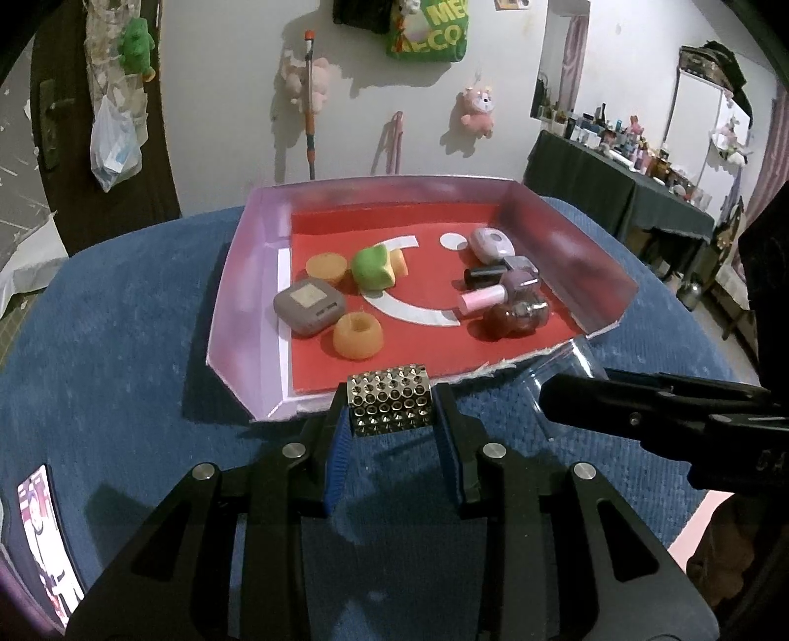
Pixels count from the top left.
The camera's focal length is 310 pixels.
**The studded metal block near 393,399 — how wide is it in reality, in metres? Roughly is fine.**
0.03m.

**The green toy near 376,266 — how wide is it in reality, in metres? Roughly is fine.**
0.05m.

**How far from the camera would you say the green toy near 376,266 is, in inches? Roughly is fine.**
10in.

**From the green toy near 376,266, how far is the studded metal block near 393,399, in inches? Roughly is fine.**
6in.

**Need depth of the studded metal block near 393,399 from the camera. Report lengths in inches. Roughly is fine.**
4in.

